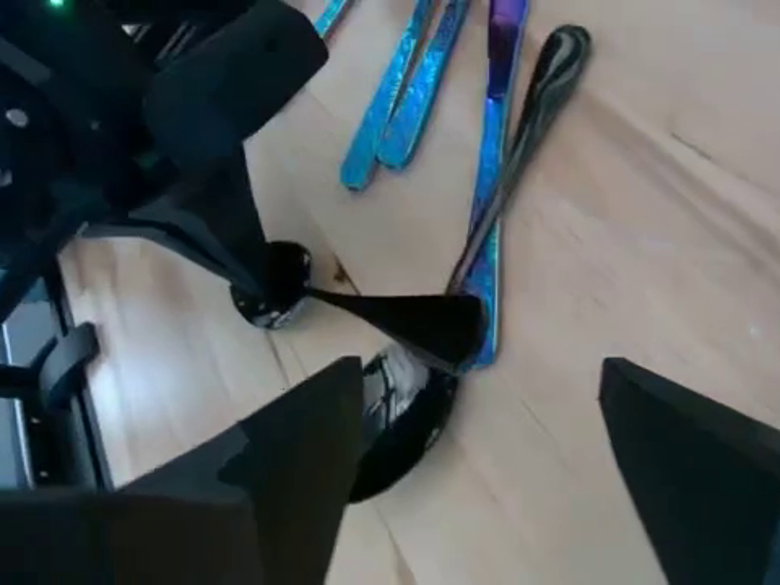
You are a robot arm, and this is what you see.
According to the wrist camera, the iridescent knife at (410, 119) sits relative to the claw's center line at 0.04m up.
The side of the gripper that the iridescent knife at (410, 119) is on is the left.
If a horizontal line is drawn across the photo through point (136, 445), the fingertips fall above it.
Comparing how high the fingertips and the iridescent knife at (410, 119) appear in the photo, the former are lower.
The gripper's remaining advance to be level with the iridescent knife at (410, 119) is 0.16m.
